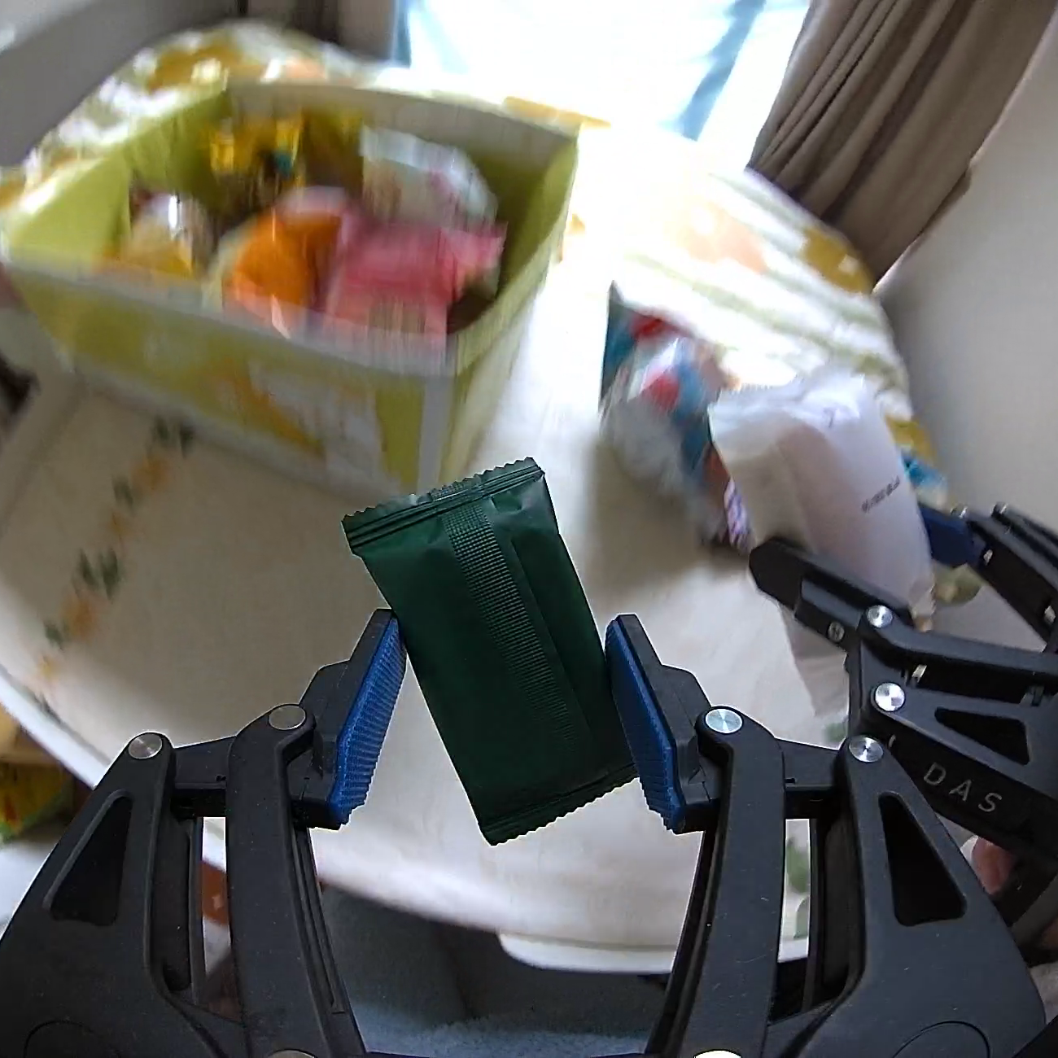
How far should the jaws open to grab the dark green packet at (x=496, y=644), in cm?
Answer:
4.3 cm
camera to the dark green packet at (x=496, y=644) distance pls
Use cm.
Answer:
10.9 cm
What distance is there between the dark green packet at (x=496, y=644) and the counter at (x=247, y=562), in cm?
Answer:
18.7 cm
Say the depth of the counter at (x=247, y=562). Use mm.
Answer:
239 mm
